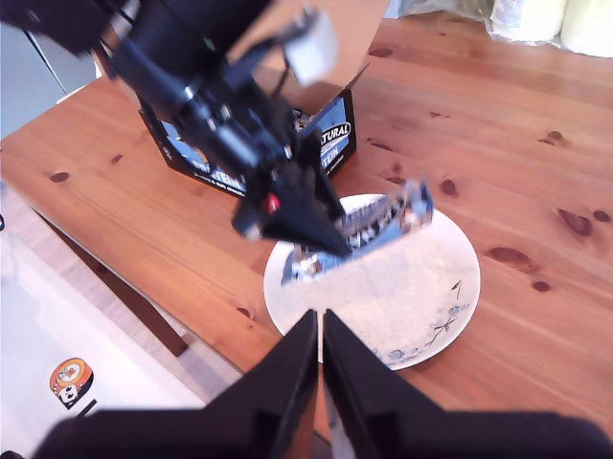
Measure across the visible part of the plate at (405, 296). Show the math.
Real size ≈ 18.6 cm
Edge pixels: (272, 319), (479, 277)
Apparent size = √((479 − 272)² + (319 − 277)²) = 211 px
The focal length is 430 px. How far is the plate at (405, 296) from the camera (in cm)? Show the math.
Depth = focal length × real size / apparent size = 430 × 18.6 / 211 = 37.9 cm
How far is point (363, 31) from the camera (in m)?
0.507
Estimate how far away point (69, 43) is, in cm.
24.1
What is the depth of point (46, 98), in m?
1.723
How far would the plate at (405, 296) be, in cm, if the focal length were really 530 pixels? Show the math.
Depth = focal length × real size / apparent size = 530 × 18.6 / 211 = 46.7 cm
